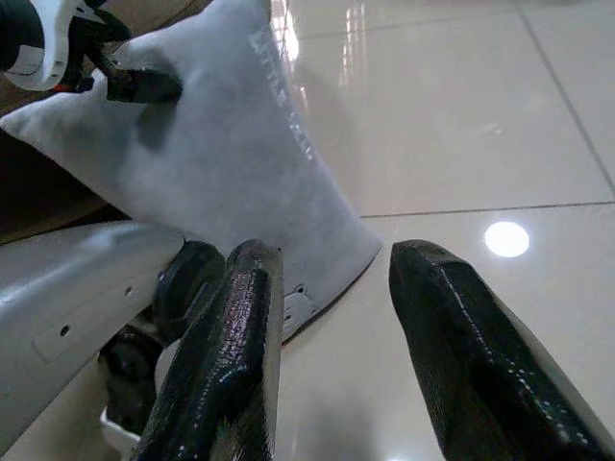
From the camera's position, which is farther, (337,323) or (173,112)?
(337,323)

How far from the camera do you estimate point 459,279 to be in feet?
0.233

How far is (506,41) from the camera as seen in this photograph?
0.802 m

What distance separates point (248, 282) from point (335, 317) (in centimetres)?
49.0

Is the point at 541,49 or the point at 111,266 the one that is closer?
the point at 111,266

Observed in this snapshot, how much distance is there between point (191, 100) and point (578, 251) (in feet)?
1.752

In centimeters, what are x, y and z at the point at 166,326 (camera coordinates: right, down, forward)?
(-11.4, 8.0, 31.6)

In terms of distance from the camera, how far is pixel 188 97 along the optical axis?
1.058ft

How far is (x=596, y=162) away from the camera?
61.5 cm

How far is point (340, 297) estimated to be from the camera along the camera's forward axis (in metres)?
0.559

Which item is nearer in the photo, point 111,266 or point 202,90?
point 111,266

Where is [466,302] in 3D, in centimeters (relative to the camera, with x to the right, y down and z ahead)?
(2.7, 1.2, 6.6)

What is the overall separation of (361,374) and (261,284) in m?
0.472

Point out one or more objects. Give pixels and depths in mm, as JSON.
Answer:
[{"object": "pillow", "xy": [220, 154], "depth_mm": 347}]

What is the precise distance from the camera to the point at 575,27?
0.795 meters

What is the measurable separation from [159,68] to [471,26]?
2.569 feet

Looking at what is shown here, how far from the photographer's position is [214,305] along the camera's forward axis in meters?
0.065

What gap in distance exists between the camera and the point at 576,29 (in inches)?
31.13
